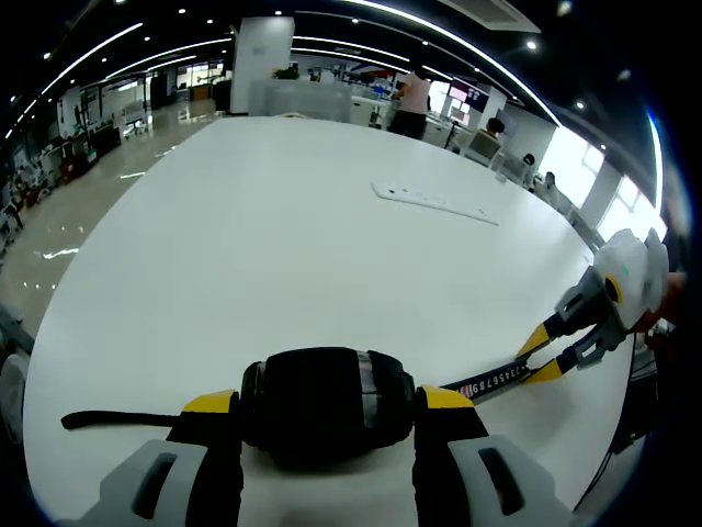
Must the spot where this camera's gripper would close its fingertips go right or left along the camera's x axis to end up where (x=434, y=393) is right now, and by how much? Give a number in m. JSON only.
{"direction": "right", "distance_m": 0.041}

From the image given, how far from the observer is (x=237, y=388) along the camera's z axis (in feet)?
0.458

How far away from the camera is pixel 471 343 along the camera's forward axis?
0.199 m

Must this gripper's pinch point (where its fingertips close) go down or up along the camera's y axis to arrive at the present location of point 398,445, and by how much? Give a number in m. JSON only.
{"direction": "down", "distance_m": 0.059}

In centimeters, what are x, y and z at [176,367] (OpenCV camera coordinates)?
(-12.0, 6.7, 13.6)

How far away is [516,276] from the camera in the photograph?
0.299 metres

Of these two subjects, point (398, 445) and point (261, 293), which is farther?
point (261, 293)

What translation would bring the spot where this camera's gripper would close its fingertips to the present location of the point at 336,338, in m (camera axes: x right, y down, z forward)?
(-0.004, -0.011, 0.065)

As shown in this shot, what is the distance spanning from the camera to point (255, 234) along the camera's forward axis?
24.4cm

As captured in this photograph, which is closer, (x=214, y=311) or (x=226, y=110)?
(x=214, y=311)

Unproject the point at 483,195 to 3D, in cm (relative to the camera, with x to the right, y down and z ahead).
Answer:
(41.1, -23.1, 52.7)

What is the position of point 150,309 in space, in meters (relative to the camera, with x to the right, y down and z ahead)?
(-0.166, 0.027, 0.159)

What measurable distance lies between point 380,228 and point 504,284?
0.202 metres

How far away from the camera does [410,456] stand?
0.408 feet

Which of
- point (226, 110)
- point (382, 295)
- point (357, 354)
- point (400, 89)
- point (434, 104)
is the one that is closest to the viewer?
point (357, 354)

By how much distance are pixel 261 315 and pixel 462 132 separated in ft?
11.243

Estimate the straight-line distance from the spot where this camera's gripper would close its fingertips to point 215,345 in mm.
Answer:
104

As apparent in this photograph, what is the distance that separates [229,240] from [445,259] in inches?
10.31

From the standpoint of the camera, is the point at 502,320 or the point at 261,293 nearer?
the point at 261,293

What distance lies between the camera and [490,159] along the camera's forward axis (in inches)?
85.59

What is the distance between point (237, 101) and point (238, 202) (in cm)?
562.3

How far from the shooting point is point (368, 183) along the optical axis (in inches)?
14.95

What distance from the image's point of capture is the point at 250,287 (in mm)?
198

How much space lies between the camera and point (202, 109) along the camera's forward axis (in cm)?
369.8

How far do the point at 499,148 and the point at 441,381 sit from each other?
3.163 meters

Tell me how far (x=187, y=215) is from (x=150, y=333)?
0.165 metres

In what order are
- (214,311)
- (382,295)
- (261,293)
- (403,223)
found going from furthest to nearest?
(403,223) > (382,295) > (261,293) > (214,311)
